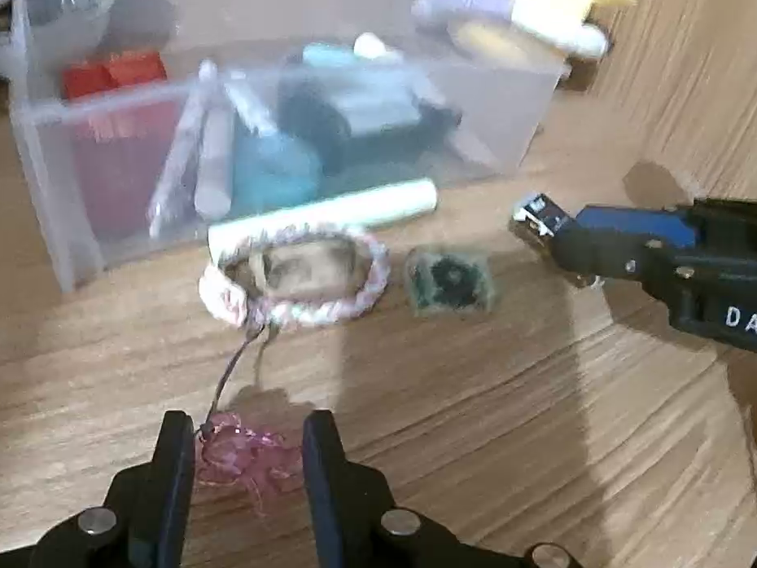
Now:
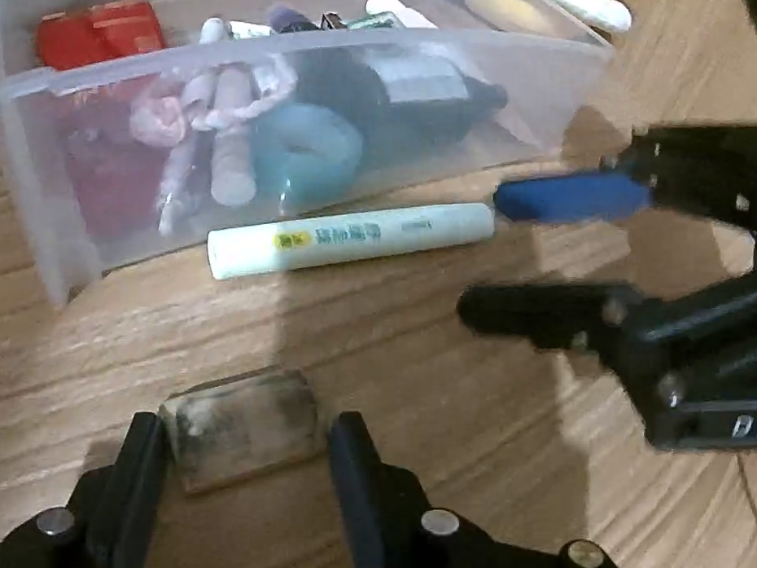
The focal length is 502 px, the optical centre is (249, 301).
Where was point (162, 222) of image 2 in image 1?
[152, 229]
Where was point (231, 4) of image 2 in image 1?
[230, 51]
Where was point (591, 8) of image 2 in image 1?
[561, 37]
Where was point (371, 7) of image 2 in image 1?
[357, 49]
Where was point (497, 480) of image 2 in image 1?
[434, 442]
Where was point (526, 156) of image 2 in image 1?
[485, 173]
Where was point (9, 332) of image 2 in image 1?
[27, 311]
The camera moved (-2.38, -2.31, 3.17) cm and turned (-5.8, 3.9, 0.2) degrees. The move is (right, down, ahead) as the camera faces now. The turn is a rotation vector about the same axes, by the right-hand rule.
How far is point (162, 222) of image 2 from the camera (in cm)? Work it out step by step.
In image 1: (152, 229)
Lens distortion: small
Corrected for the turn = (152, 229) rotated by (5.8, -3.9, -0.2) degrees = (113, 175)
Disparity in x = 113 - 162 = -49 px
Pixels from centre = 113 - 249 = -136 px
Depth = (focal length · move right - pixels from centre · move ahead) / disparity = (502 · (-2.38) - (-136) · 3.17) / (-49) = (-1194.76 - (-431.12)) / (-49) = -763.64 / (-49) = 15.6 cm
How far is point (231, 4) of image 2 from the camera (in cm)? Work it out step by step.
In image 1: (230, 51)
Lens distortion: too large to triangulate
Depth ≈ 24.9 cm
